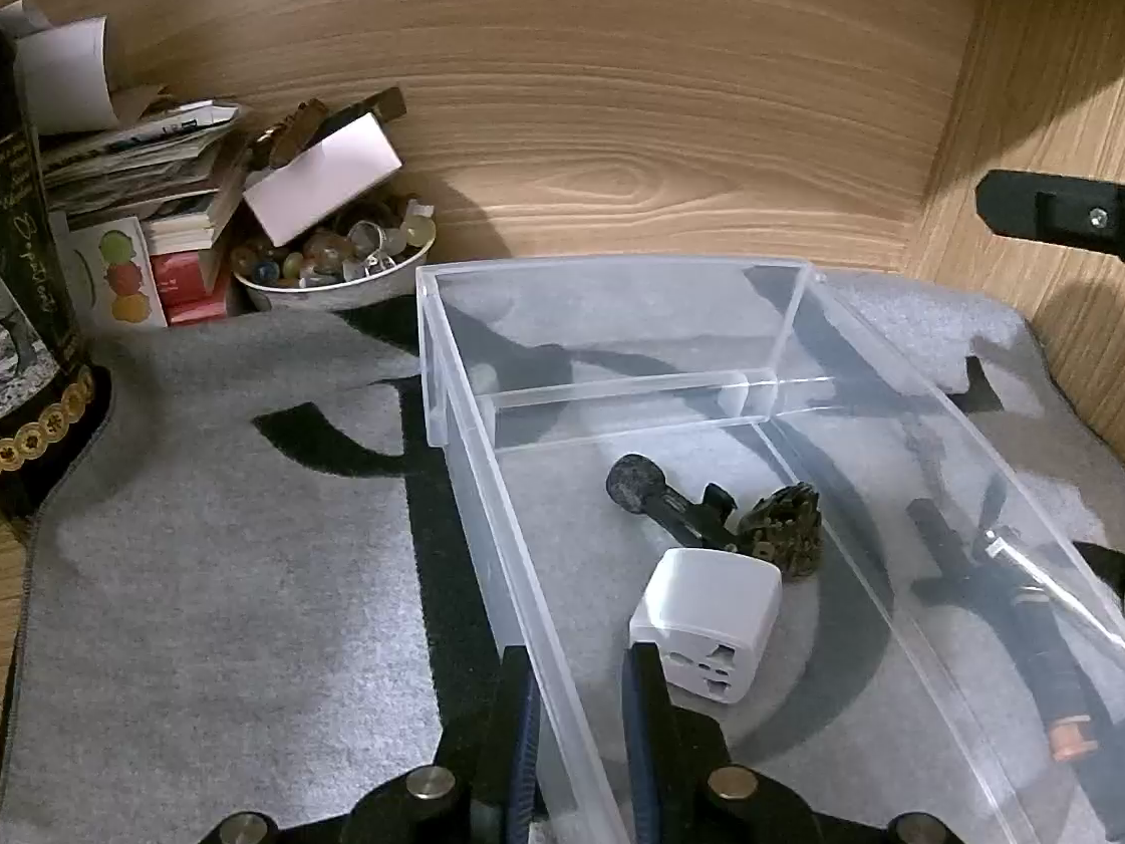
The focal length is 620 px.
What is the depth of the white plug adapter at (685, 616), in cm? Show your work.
Real span ≈ 3.6 cm
Edges: (641, 601), (767, 645)
Span in pixels = sqrt((767 - 641)^2 + (645 - 601)^2) = 133 px
Distance = focal length * real span / span in pixels = 620 * 3.6 / 133 = 16.8 cm
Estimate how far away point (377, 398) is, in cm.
25.7
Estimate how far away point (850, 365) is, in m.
0.22
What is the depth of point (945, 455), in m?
0.18
